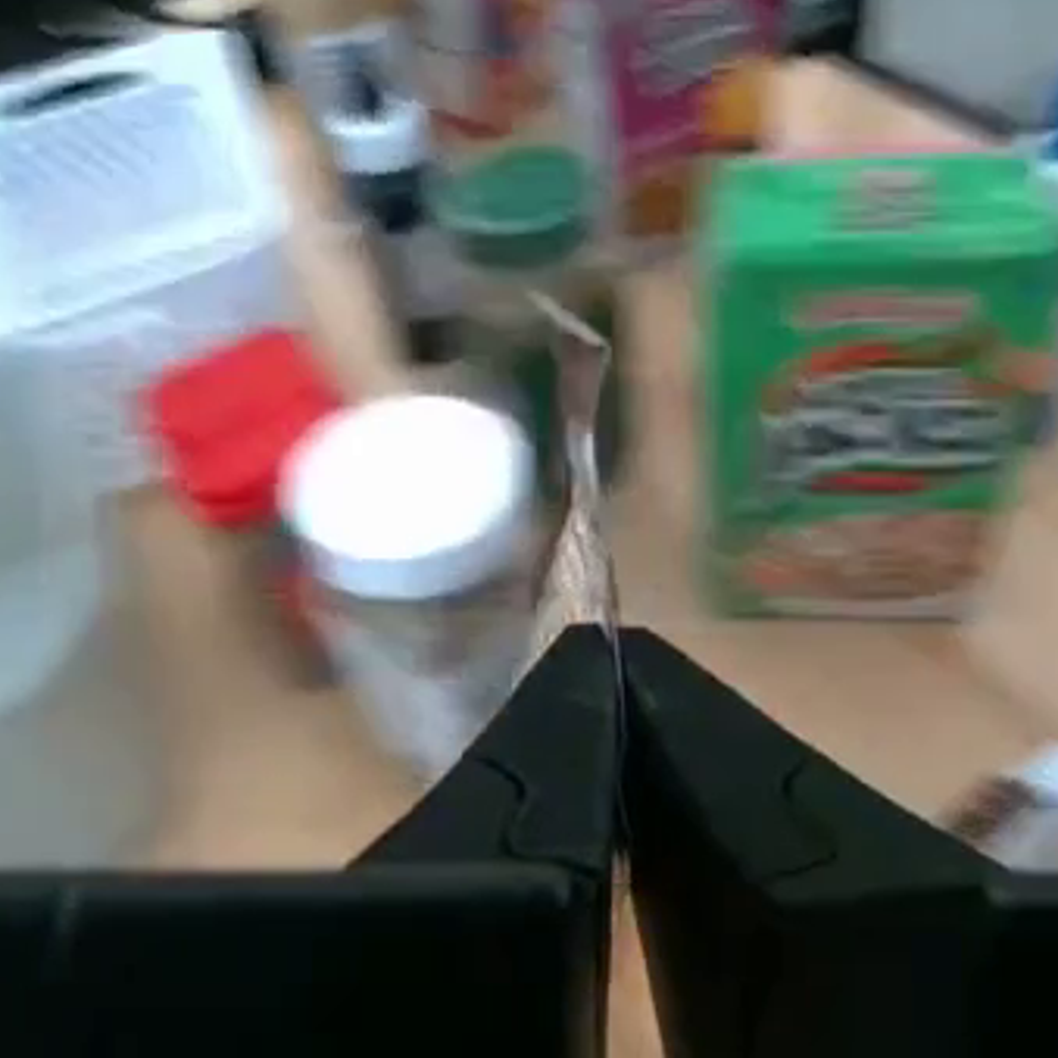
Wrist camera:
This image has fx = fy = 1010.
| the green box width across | 7.5 centimetres |
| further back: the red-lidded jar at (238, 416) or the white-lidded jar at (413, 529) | the red-lidded jar |
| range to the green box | 22.5 centimetres |
